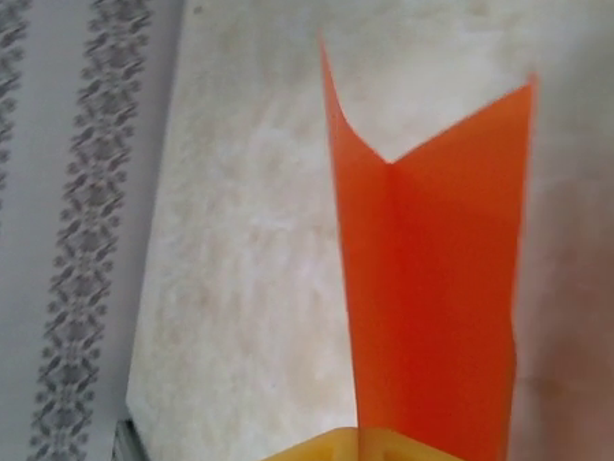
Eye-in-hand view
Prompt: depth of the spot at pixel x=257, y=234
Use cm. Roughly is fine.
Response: The camera is separated from the spot at pixel x=257, y=234 by 39 cm.

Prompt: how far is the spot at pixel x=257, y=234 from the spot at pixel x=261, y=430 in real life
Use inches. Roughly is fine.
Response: The spot at pixel x=261, y=430 and the spot at pixel x=257, y=234 are 5 in apart.

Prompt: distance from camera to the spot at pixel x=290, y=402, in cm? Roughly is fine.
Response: The range from the camera to the spot at pixel x=290, y=402 is 31 cm.

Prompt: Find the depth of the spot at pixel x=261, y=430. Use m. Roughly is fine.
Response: The spot at pixel x=261, y=430 is at a depth of 0.34 m.

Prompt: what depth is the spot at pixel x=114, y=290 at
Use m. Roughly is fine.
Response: Seen from the camera, the spot at pixel x=114, y=290 lies at a depth of 0.74 m.

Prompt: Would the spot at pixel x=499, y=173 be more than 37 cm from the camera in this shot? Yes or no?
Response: No.

